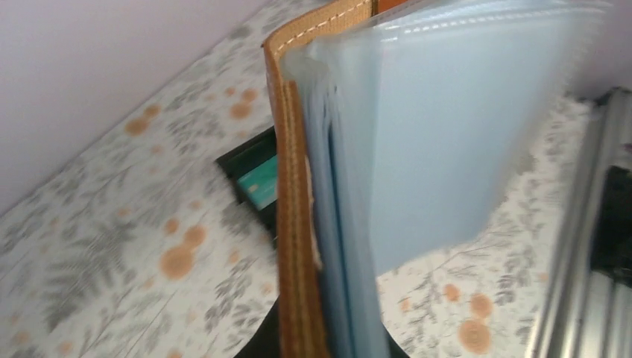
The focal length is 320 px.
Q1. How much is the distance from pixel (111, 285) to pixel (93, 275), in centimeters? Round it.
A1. 3 centimeters

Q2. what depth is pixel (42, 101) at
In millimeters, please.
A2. 445 millimeters

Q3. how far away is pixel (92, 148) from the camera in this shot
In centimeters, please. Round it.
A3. 53 centimeters

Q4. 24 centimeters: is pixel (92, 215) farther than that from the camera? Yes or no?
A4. Yes

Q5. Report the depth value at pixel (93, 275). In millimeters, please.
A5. 428 millimeters

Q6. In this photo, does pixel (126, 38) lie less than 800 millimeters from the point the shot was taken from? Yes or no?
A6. Yes

